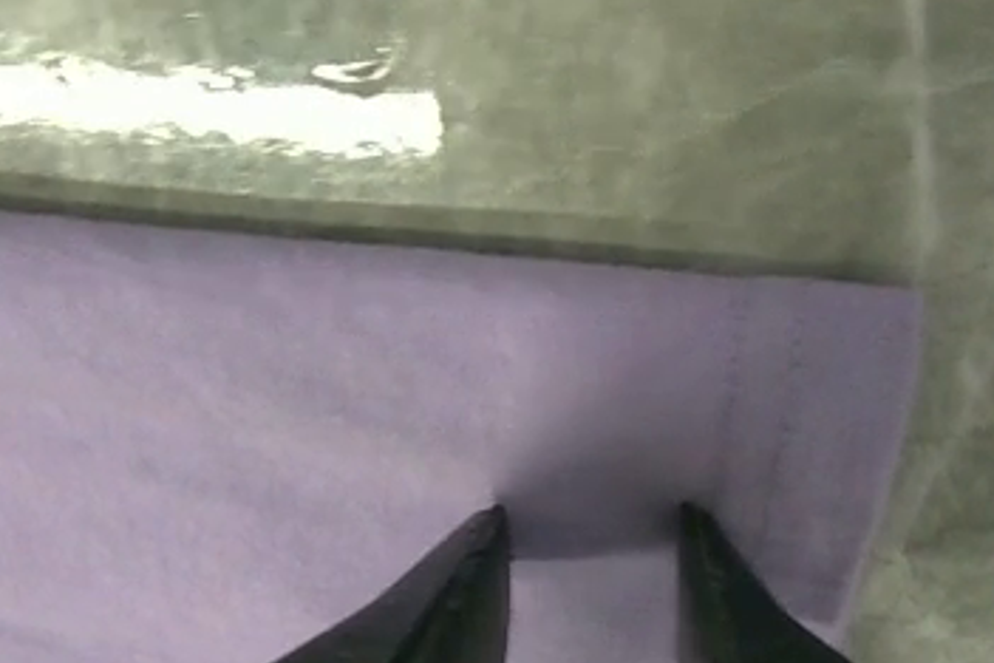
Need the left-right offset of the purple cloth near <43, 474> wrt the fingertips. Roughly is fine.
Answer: Left by 0.08 m.
